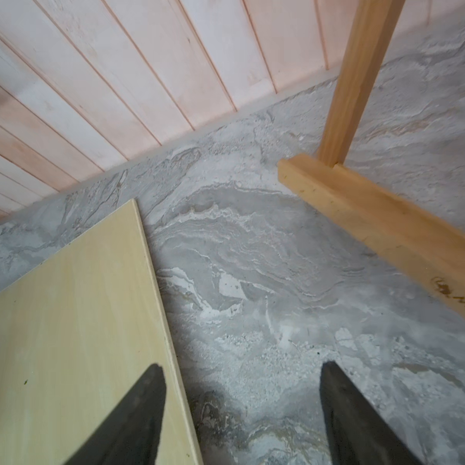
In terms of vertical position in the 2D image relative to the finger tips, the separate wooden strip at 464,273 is further up.
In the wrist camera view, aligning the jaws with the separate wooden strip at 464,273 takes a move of 113 millimetres to the right and 9 millimetres up.
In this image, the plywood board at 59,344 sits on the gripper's left.
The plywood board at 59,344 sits 289 millimetres from the camera.
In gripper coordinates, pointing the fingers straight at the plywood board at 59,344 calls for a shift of 207 millimetres to the left and 148 millimetres down.
